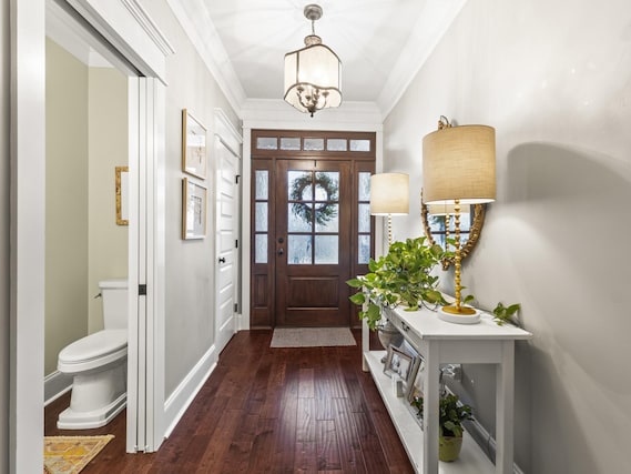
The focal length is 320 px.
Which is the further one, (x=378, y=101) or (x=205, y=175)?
(x=378, y=101)

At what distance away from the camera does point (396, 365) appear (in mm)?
2193

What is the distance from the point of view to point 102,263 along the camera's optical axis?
8.59ft

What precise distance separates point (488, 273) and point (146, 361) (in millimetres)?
1801

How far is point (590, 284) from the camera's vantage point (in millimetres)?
1006

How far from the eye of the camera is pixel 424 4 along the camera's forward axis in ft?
6.83

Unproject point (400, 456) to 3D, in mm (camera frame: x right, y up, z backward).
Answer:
(433, -1112, -1635)

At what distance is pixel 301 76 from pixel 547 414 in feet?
6.57

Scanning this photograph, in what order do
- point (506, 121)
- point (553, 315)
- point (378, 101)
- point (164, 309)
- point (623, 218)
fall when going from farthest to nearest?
point (378, 101) → point (164, 309) → point (506, 121) → point (553, 315) → point (623, 218)

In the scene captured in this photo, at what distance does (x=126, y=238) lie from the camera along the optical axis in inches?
104

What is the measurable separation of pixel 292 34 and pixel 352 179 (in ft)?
5.76

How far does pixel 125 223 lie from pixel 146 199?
1.13m

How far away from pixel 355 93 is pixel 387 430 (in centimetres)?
312

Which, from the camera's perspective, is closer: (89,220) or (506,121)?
(506,121)

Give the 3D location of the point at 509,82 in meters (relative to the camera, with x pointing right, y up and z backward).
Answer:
(0.85, 0.68, -1.41)

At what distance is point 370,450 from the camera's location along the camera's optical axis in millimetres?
1691

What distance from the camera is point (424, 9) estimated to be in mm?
2108

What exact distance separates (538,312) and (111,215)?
114 inches

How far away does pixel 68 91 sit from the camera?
7.91 ft

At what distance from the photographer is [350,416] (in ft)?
6.54

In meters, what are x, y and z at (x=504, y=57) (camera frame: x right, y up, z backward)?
(0.86, 0.82, -1.46)

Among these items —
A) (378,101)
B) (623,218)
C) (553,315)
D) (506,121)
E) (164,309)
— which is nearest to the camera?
(623,218)
